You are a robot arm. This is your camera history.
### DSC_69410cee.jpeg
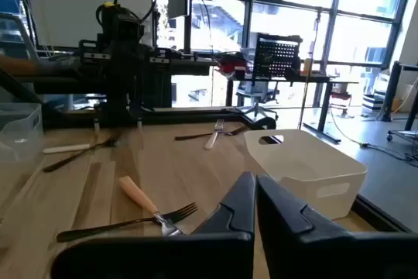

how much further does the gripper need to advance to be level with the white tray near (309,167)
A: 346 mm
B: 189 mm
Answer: A
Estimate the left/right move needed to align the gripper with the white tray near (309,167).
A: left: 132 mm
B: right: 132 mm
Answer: B
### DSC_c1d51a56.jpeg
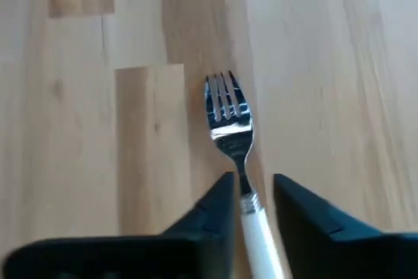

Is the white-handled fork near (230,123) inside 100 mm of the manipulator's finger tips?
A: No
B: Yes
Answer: B
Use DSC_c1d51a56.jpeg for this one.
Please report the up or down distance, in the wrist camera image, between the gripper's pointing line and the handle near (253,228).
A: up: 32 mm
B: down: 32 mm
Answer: B
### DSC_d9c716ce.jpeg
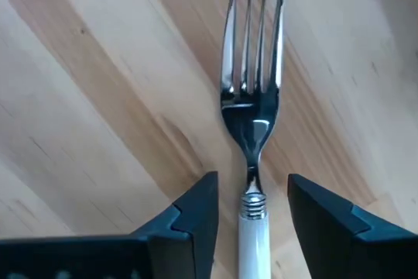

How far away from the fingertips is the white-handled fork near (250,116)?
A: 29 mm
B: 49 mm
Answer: A
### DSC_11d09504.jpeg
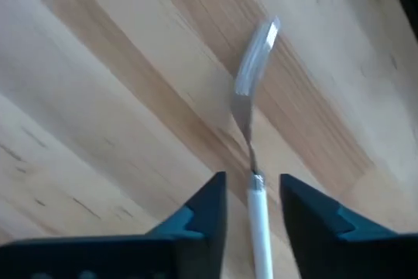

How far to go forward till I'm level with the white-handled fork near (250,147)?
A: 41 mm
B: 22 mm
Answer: A
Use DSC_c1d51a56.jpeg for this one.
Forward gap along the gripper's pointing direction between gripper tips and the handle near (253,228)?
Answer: 9 mm.
